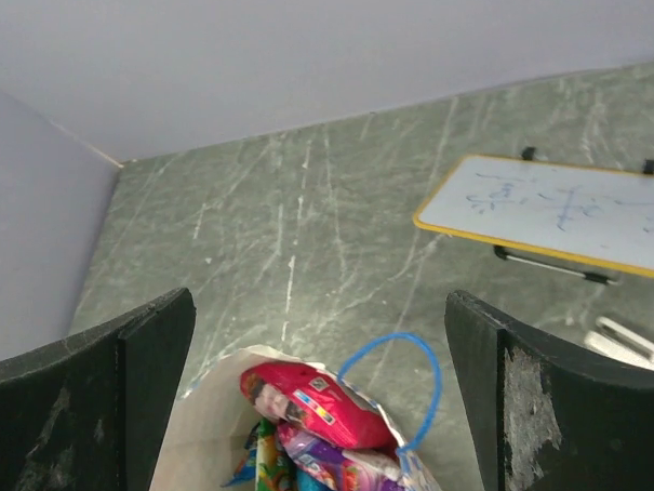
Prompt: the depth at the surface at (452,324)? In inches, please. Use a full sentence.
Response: Measured from the camera, the surface at (452,324) is 5.8in away.

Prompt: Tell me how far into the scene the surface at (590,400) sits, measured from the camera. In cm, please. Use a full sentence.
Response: The depth of the surface at (590,400) is 6.8cm.

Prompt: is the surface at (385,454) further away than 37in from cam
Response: no

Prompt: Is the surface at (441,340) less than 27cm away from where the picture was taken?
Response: no

